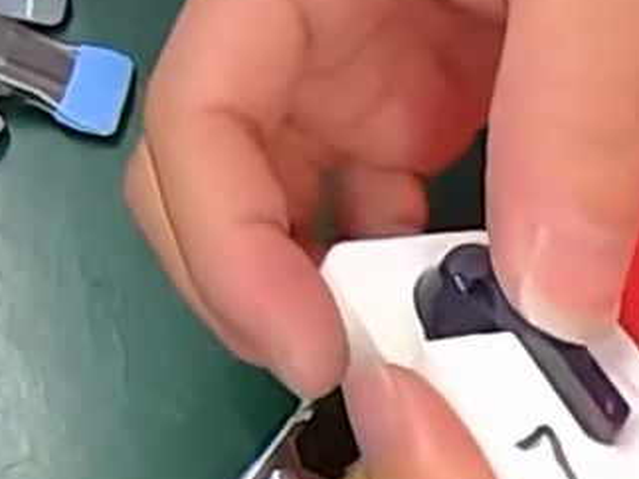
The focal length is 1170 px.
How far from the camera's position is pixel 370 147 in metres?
0.211

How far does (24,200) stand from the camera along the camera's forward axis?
0.278 m

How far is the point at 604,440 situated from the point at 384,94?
0.078 m

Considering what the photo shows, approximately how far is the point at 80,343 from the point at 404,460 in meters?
0.139

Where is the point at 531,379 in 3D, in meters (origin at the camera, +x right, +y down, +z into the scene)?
(0.027, 0.018, 0.156)

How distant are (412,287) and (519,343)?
0.019 meters

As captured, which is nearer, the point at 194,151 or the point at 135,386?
the point at 194,151

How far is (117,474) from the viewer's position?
25.7cm

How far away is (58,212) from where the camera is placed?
278 millimetres

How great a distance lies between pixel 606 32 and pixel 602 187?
0.82 inches

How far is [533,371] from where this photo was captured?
0.157m

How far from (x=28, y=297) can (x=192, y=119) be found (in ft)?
0.385

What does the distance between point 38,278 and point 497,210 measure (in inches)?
5.69

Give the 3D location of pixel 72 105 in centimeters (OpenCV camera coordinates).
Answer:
(-6.0, -3.2, 27.9)

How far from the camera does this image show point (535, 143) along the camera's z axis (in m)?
0.157

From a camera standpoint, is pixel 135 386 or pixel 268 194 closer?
pixel 268 194

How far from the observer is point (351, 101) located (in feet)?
0.669

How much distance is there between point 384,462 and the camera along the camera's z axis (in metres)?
0.144

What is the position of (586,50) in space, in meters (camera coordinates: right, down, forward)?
(0.035, -0.025, 0.157)

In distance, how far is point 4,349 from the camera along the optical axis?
0.869 ft
